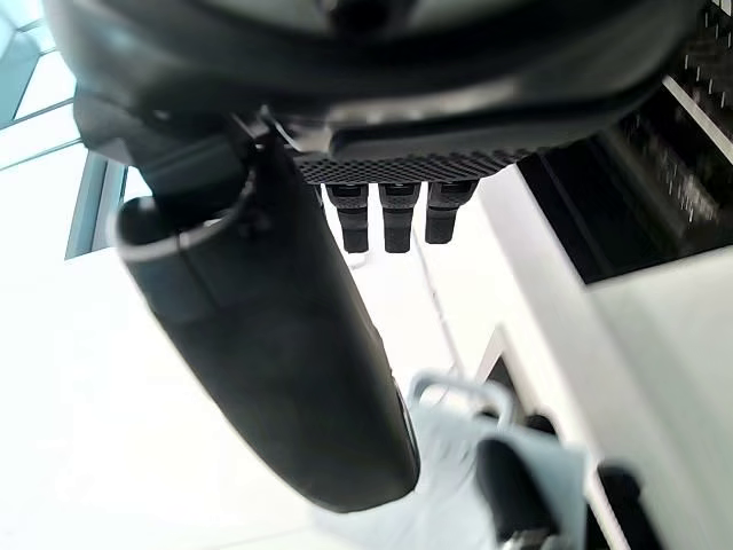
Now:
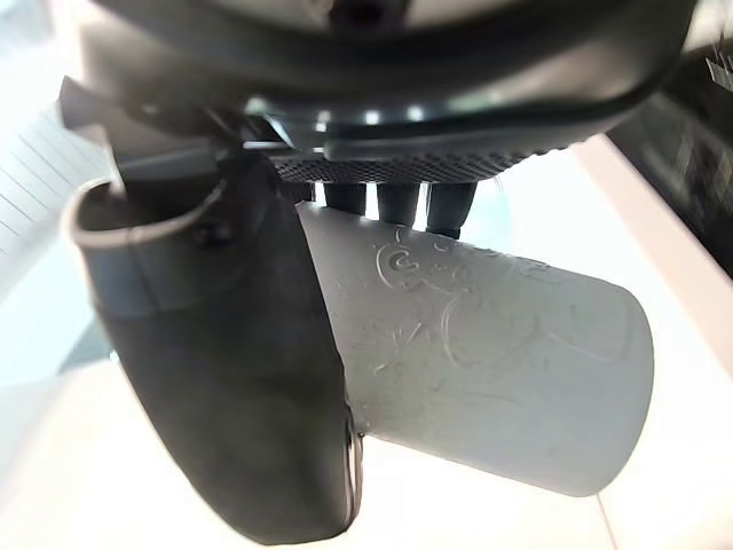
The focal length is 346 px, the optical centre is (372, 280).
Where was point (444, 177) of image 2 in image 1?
on the gripper
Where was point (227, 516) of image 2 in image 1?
on the gripper
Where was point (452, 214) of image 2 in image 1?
on the gripper
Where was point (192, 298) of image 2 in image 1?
on the gripper
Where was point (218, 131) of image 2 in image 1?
on the gripper
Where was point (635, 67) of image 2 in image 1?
on the gripper
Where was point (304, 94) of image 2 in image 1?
on the gripper
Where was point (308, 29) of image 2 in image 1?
on the gripper
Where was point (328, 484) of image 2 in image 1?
on the gripper
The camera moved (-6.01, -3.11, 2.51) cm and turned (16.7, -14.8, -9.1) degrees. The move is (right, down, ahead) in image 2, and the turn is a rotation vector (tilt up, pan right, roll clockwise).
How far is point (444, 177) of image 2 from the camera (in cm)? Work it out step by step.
Match in image 1: it moves with the camera, so can't triangulate
Depth ≈ 7.8 cm
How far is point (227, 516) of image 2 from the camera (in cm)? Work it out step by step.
Match in image 1: it moves with the camera, so can't triangulate
Depth ≈ 6.3 cm
